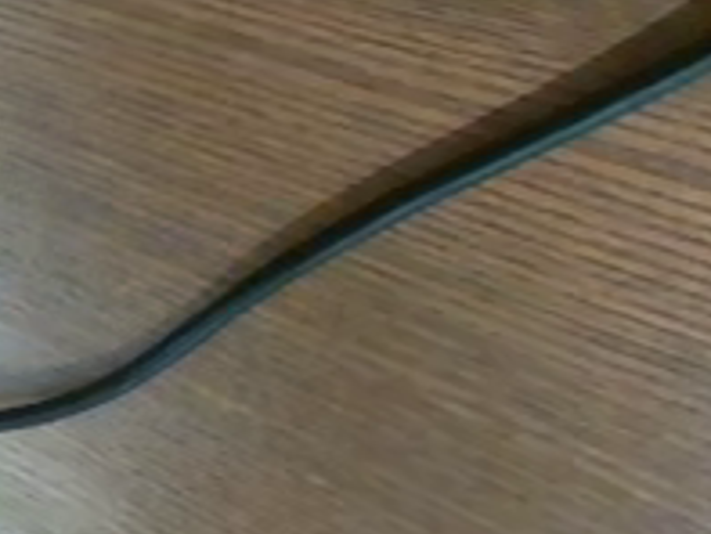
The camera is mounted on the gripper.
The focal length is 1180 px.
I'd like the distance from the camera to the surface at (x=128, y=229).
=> Around 0.211 metres
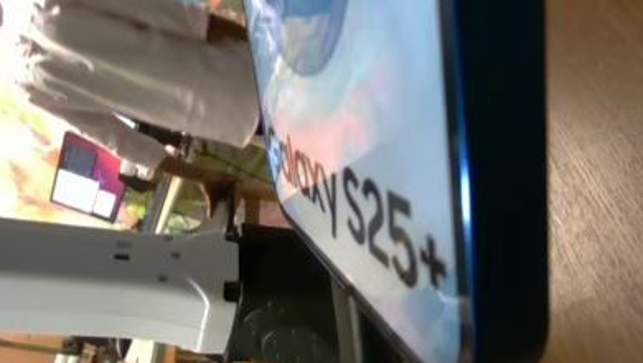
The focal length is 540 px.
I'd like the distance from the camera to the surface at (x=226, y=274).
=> Around 0.327 metres
